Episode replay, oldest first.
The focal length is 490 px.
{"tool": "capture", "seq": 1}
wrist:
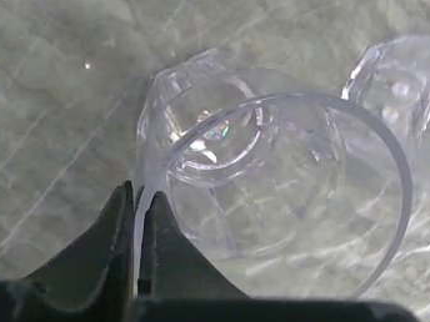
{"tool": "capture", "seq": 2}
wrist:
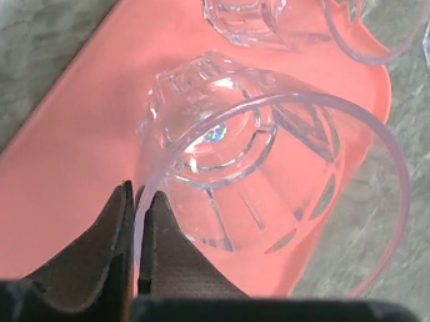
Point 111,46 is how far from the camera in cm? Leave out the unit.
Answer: 23.6
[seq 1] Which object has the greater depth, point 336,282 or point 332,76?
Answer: point 336,282
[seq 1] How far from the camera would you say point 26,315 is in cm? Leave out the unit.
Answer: 3.8
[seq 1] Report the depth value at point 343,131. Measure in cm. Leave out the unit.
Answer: 27.0
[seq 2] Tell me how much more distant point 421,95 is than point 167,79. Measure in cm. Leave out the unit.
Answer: 17.4
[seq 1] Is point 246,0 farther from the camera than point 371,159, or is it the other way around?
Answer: point 371,159
